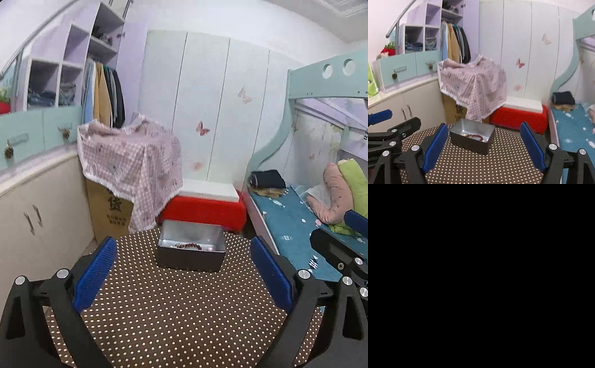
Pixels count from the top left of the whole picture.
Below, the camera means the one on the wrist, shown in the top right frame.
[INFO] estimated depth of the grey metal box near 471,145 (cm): 35.4
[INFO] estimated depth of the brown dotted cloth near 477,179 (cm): 25.6
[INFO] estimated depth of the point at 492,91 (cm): 125.2
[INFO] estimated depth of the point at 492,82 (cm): 128.2
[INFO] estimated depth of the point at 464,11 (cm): 145.7
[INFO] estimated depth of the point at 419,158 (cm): 6.4
